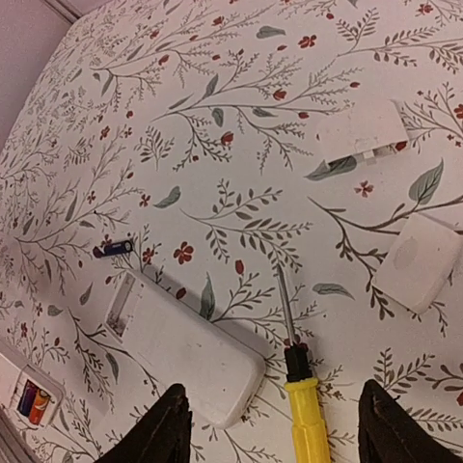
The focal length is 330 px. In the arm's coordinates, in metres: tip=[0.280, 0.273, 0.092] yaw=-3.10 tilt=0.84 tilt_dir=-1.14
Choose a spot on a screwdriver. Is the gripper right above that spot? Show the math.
Screwdriver: at (311, 444)
Spot straight below the gripper: (334, 368)
Offset right in the image ~ -0.010 m
Offset up in the image ~ -0.041 m
Image right, in the arm's axes = (cos(yaw), sin(yaw)) = (cos(-3.10), sin(-3.10)) = (-0.999, -0.042)
Image up, in the arm's axes = (-sin(yaw), cos(yaw)) = (0.042, -0.999)
Move = offset right * image right + offset up * image up = -0.010 * (-0.999, -0.042) + (-0.041) * (0.042, -0.999) = (0.008, 0.041) m
Goal = tip + move = (0.280, 0.273) + (0.008, 0.041) = (0.288, 0.314) m
Distance to move = sqrt(0.008**2 + 0.041**2) = 0.042 m
Lined up (within 0.02 m)? 0.042 >= 0.02, so no
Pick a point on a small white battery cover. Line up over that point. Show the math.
Small white battery cover: at (412, 275)
Spot straight below the gripper: (334, 368)
Offset right in the image ~ 0.047 m
Offset up in the image ~ 0.048 m
Image right, in the arm's axes = (cos(yaw), sin(yaw)) = (cos(-3.10), sin(-3.10)) = (-0.999, -0.042)
Image up, in the arm's axes = (-sin(yaw), cos(yaw)) = (0.042, -0.999)
Move = offset right * image right + offset up * image up = 0.047 * (-0.999, -0.042) + 0.048 * (0.042, -0.999) = (-0.045, -0.050) m
Goal = tip + move = (0.280, 0.273) + (-0.045, -0.050) = (0.235, 0.223) m
Distance to move = sqrt((-0.045)**2 + (-0.050)**2) = 0.067 m
Lined up to begin with (within 0.02 m)? 0.067 >= 0.02, so no
